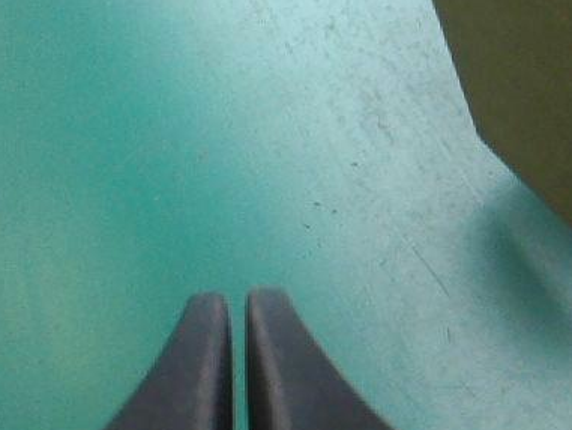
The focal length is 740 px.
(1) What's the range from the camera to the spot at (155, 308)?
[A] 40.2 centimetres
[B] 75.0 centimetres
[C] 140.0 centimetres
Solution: [A] 40.2 centimetres
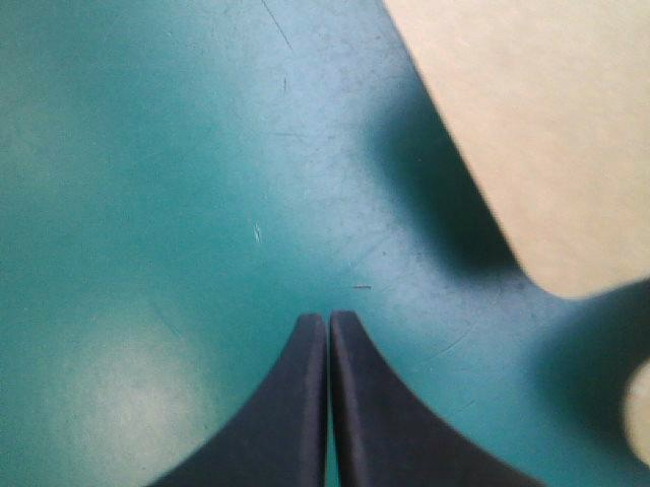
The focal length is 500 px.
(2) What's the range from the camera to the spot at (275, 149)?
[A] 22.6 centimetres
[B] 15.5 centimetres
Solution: [A] 22.6 centimetres
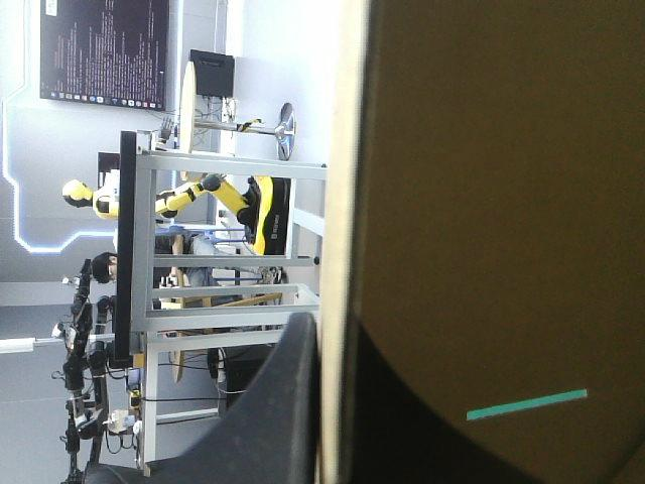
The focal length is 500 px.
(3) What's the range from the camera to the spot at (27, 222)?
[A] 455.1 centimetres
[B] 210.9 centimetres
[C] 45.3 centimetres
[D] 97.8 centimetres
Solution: [A] 455.1 centimetres
